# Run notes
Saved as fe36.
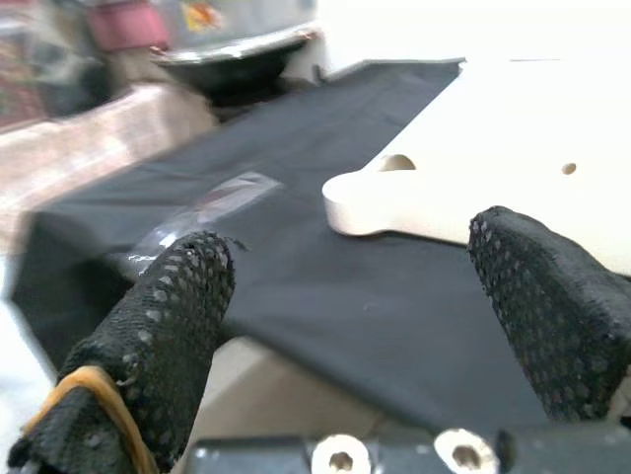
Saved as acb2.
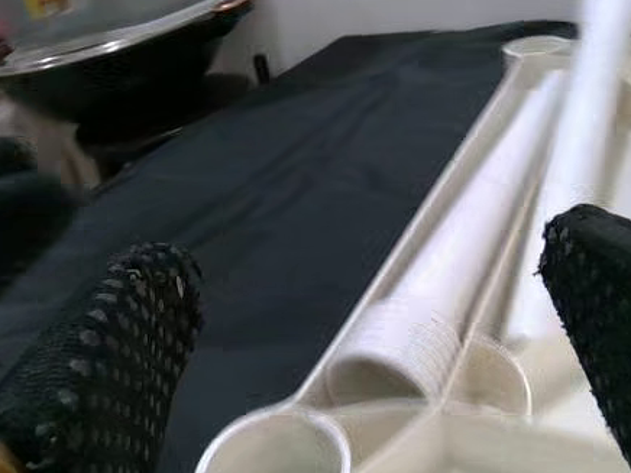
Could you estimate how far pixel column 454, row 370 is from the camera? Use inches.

7.7 in

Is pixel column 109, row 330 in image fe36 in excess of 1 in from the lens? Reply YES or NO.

YES

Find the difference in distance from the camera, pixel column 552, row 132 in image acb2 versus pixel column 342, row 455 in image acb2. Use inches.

6.9 in

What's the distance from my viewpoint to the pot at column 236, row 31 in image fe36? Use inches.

32.9 in

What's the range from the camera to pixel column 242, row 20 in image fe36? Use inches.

32.4 in

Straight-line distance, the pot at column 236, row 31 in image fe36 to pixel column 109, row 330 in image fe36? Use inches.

35.4 in

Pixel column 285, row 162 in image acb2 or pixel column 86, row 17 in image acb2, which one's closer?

pixel column 285, row 162 in image acb2

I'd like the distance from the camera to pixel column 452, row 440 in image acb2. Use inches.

6.9 in

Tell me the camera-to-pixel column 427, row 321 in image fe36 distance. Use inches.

9.9 in

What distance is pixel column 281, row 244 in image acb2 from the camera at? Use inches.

13.3 in

